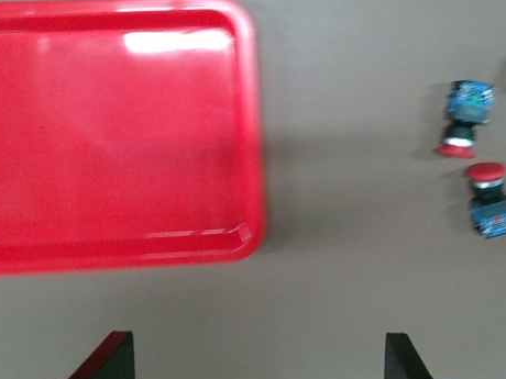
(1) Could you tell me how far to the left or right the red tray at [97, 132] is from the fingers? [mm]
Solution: Left 185 millimetres
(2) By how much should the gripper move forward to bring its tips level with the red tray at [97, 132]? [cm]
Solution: About 28.0 centimetres
